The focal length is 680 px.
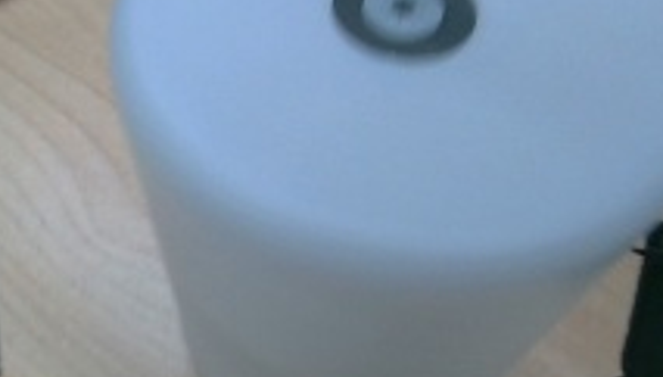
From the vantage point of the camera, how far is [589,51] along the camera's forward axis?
99 millimetres

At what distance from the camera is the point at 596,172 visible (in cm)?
8.9

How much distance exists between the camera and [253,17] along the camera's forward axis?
97mm

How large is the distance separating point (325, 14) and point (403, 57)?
13mm

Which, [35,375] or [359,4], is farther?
[35,375]

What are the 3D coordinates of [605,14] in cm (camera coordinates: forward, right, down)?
(10.2, 3.9, -2.5)

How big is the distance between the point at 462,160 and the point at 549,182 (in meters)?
0.011

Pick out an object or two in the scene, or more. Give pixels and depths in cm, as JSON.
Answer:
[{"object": "cylinder", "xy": [399, 138], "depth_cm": 8.9}]

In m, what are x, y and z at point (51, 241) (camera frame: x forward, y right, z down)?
(0.200, -0.087, 0.016)

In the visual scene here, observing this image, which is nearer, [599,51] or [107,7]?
[599,51]

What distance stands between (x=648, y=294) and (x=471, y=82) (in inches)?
1.36

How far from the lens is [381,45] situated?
0.096m

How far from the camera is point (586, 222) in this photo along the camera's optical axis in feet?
0.282

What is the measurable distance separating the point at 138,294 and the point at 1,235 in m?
0.050

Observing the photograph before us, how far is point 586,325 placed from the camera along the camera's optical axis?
19.9 cm

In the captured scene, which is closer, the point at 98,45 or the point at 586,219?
the point at 586,219

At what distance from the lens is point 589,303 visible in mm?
203

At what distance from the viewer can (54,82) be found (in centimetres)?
23.3
